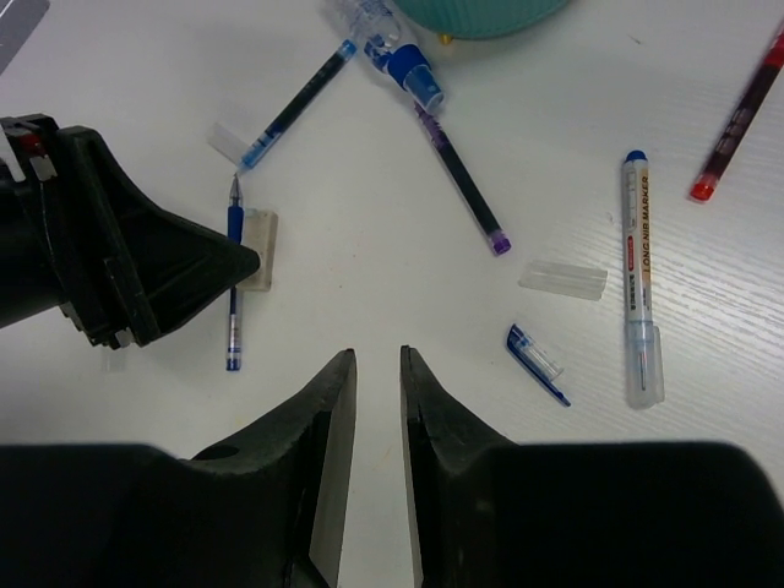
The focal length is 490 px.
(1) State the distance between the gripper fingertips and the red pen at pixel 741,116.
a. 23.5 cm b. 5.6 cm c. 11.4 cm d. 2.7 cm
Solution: a
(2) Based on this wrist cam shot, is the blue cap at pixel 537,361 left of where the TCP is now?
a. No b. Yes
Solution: a
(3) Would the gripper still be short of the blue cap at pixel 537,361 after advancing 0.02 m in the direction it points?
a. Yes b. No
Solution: a
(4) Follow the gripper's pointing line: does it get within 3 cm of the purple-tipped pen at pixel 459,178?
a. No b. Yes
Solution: a
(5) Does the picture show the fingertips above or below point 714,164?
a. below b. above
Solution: a
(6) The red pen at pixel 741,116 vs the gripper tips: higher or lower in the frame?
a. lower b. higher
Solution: b
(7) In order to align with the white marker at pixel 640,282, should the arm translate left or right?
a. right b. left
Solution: a
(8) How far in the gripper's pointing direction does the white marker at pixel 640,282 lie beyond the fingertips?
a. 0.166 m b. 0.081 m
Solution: b
